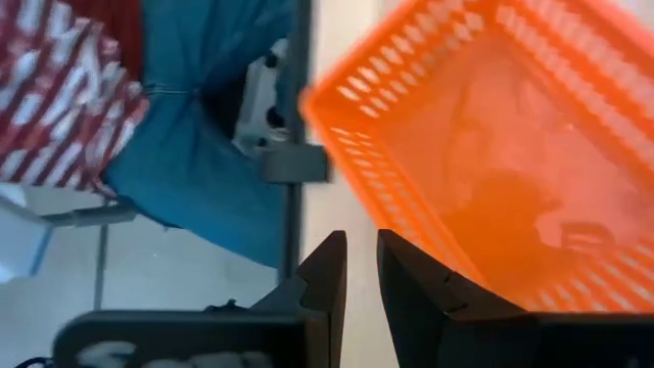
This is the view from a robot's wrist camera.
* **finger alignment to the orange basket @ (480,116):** 0.073 meters right, 0.028 meters up
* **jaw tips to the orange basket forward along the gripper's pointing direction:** 0.087 meters
